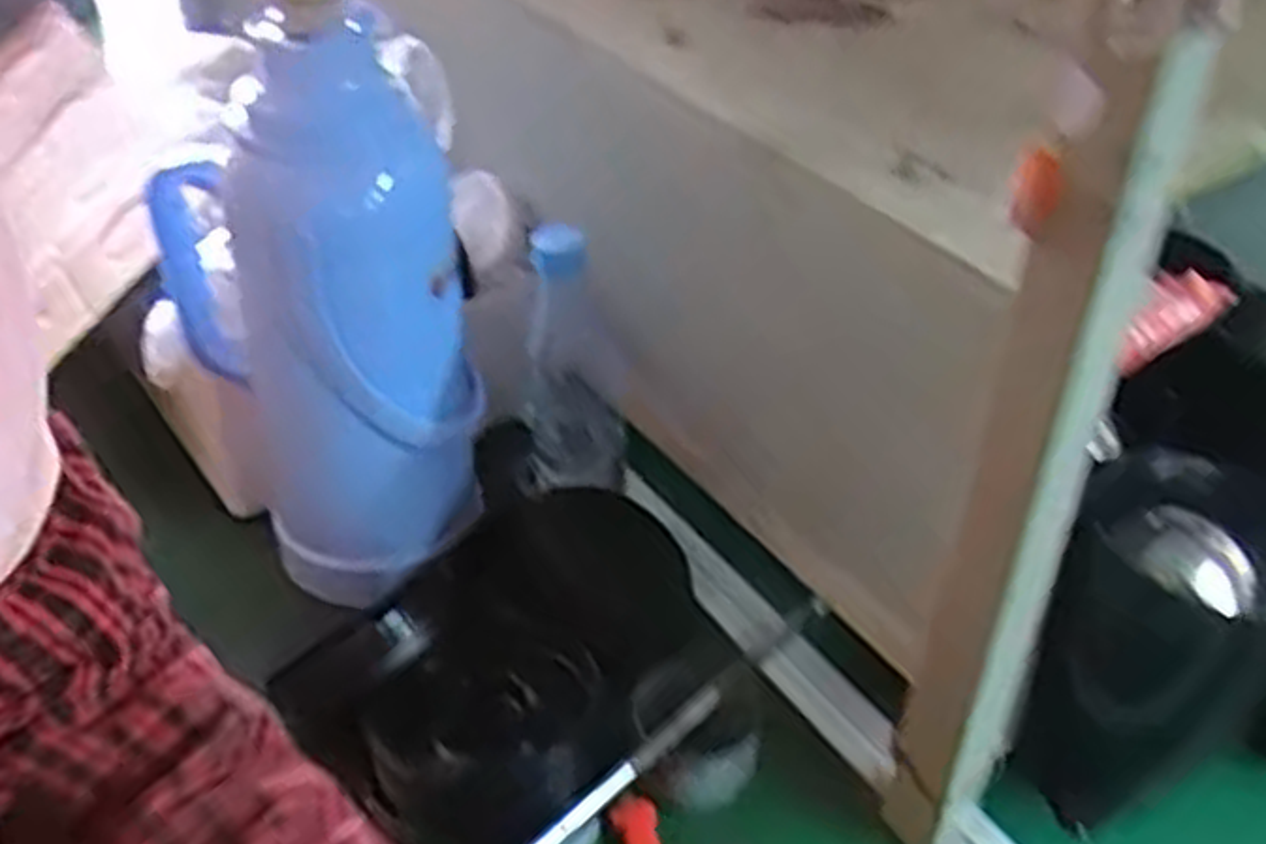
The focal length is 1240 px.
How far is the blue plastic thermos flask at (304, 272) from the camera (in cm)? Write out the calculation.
Edge pixels: (282, 40), (359, 606)
True size ≈ 34.0 cm
Size in the image = √((359 − 282)² + (606 − 40)²) = 571 px
Distance = focal length × true size / size in the image = 1240 × 34.0 / 571 = 73.8 cm
